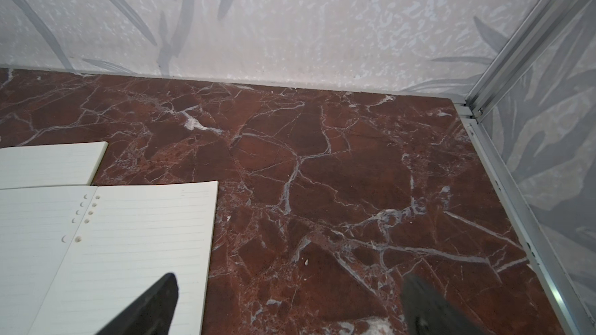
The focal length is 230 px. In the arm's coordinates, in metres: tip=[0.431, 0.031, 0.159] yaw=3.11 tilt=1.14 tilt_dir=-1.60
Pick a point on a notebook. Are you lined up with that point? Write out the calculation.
Notebook: pixel (49, 164)
Spot straight below the gripper: (290, 319)
Offset right in the image ≈ -0.328 m
Offset up in the image ≈ 0.158 m
Image right, in the arm's axes = (cos(yaw), sin(yaw)) = (cos(3.11), sin(3.11)) = (-1.000, 0.032)
Image up, in the arm's axes = (-sin(yaw), cos(yaw)) = (-0.032, -1.000)
Move = offset right × image right + offset up × image up = -0.328 × (-1.000, 0.032) + 0.158 × (-0.032, -1.000) = (0.323, -0.168) m
Goal = tip + move = (0.431, 0.031) + (0.323, -0.168) = (0.754, -0.137) m
Length of the move = √(0.323² + (-0.168)²) = 0.364 m
Lined up (within 0.02 m)? 0.364 ≥ 0.02, so no
